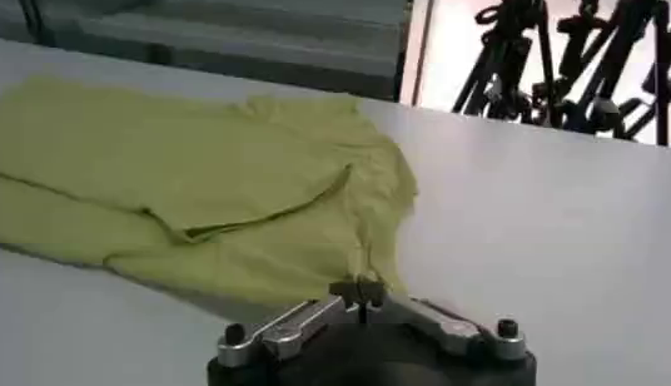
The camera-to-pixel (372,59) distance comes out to 0.985 m.
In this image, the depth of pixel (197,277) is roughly 0.276 m.
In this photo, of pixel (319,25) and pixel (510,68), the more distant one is pixel (319,25).
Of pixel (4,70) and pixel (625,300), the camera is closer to pixel (625,300).
